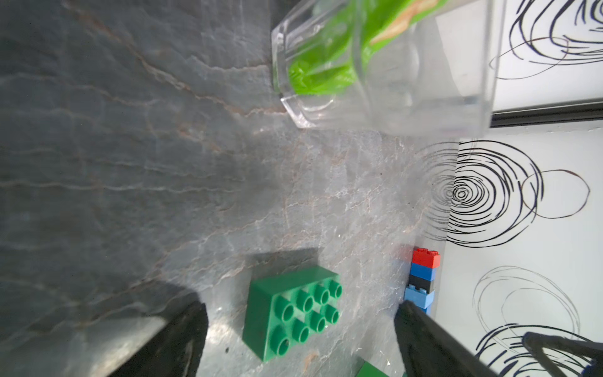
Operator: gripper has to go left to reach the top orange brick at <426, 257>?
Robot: No
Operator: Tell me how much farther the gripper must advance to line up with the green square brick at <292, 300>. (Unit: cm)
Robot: About 1.5 cm, forward only.
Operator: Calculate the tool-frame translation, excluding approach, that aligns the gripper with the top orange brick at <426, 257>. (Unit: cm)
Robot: The gripper should go 21.0 cm to the right and 16.1 cm down.
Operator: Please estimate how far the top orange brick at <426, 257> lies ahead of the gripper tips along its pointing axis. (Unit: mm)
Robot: 203 mm in the pointing direction.
